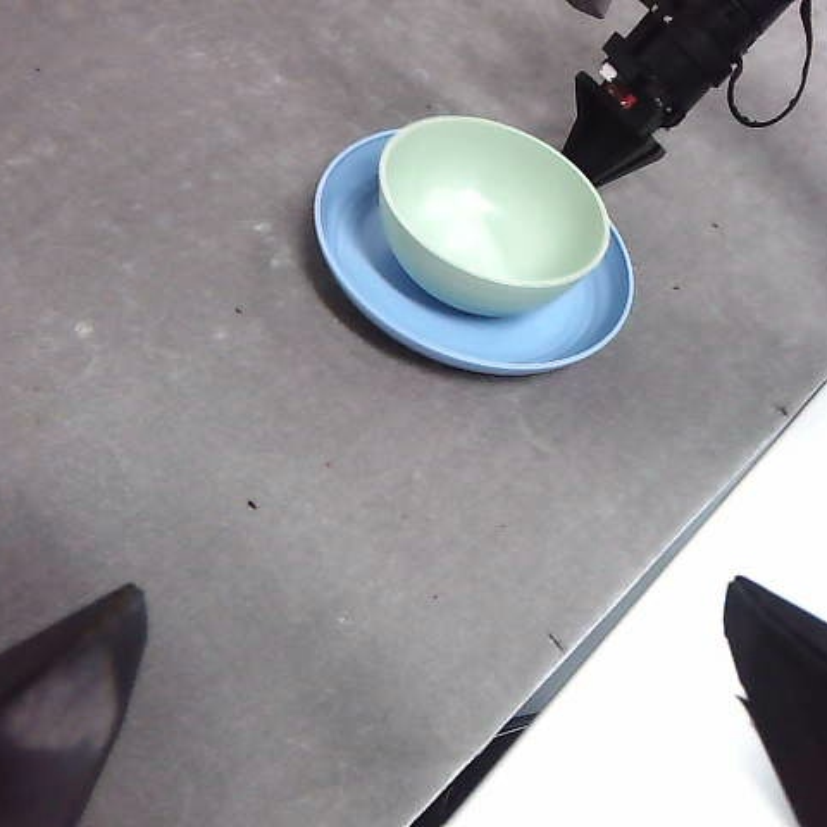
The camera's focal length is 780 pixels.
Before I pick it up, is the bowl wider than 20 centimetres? no
